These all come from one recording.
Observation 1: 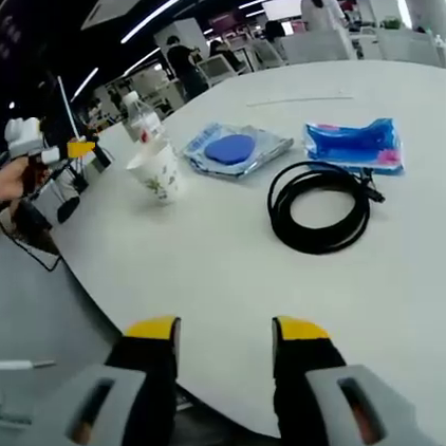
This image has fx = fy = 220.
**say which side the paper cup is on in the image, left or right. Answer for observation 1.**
left

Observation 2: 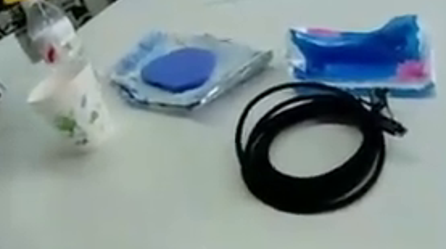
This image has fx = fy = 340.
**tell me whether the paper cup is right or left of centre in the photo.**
left

